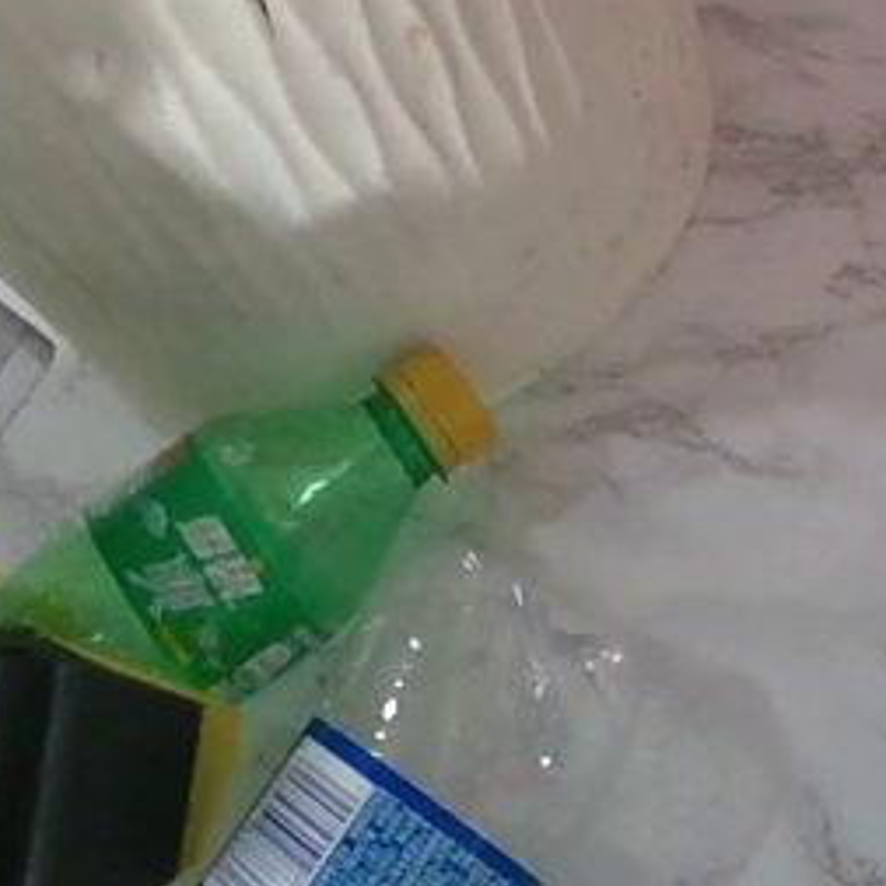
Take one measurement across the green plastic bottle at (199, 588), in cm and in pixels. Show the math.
True size ≈ 5.5 cm
Opposite edges: (128, 485), (263, 680)
Size in the image = √((263 − 128)² + (680 − 485)²) = 237 px
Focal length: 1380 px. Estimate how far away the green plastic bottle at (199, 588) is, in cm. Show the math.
Depth = focal length × true size ÷ size in the image = 1380 × 5.5 ÷ 237 = 32.0 cm
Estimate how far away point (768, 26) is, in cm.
45.4
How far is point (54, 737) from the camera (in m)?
0.24
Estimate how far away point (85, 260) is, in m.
0.32
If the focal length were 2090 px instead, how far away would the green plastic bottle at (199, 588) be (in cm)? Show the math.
Depth = focal length × true size ÷ size in the image = 2090 × 5.5 ÷ 237 = 48.5 cm
